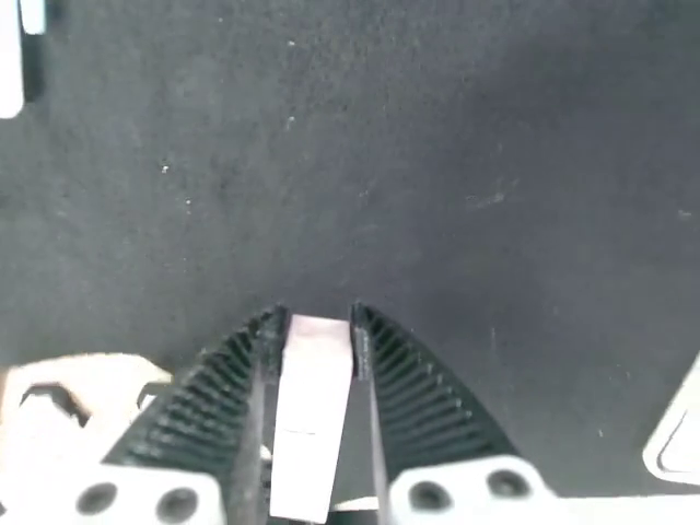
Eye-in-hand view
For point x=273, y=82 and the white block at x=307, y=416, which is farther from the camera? Point x=273, y=82.
